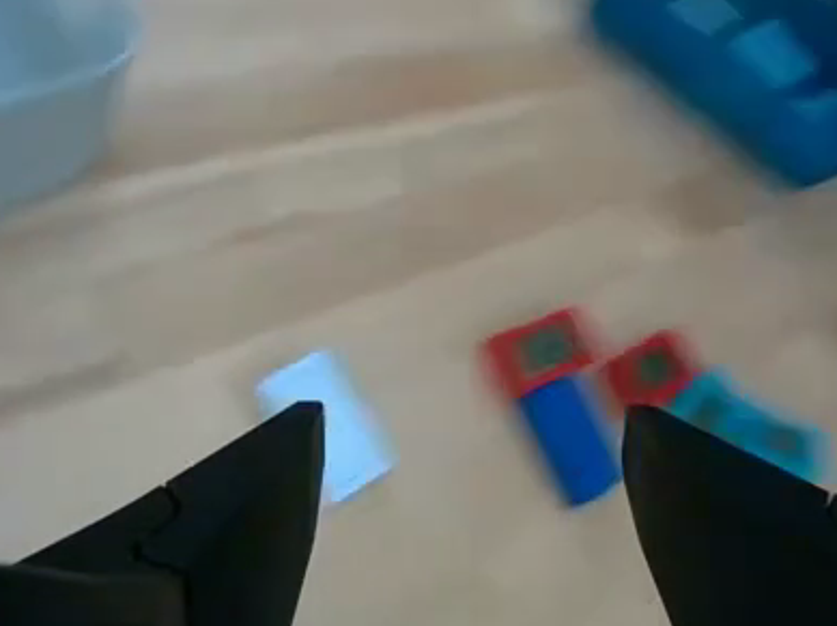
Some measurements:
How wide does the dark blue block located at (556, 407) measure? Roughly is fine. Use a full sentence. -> The dark blue block located at (556, 407) has a width of 3 cm.
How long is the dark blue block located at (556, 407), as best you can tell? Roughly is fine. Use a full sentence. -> Taking its longest dimension, the dark blue block located at (556, 407) measures about 6 cm.
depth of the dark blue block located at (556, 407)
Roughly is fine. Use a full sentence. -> The camera sees the dark blue block located at (556, 407) at a depth of 37 cm.
